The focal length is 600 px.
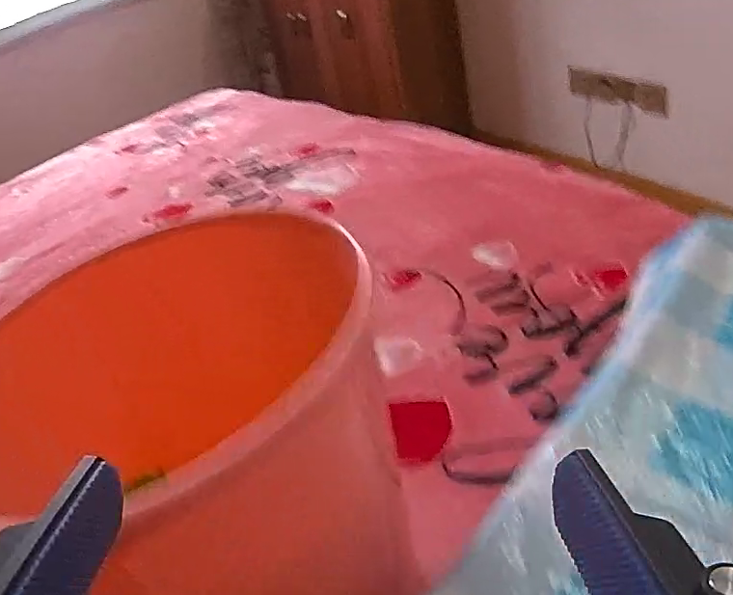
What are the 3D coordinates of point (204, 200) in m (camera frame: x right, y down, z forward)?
(-0.260, -0.158, 0.927)

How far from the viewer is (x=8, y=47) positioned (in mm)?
2015

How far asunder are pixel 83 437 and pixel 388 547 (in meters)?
0.180

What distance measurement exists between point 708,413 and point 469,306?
32.3cm

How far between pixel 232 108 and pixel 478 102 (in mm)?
985

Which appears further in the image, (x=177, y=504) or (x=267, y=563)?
(x=267, y=563)

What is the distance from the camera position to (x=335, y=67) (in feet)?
7.050

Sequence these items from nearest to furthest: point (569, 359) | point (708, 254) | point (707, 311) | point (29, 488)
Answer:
point (29, 488) → point (707, 311) → point (708, 254) → point (569, 359)

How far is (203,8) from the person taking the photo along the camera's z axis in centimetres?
243.6

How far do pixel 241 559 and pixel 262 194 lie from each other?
0.774 m

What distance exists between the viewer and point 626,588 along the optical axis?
0.265 ft

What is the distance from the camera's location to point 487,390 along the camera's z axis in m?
0.493

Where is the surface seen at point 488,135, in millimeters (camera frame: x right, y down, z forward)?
(449, -592, 2093)

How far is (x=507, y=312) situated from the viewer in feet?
1.857

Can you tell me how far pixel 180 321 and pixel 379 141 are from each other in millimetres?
717

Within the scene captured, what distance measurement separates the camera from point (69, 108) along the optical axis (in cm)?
226.8

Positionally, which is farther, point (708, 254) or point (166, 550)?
point (708, 254)

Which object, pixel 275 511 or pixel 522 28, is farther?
pixel 522 28

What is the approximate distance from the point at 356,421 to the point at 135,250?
0.181m

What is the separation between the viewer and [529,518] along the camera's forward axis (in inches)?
10.04

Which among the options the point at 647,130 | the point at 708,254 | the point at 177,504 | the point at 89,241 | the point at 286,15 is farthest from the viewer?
the point at 286,15

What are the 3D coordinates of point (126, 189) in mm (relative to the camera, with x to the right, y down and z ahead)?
(-466, -212, 1082)

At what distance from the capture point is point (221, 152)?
1.131 metres
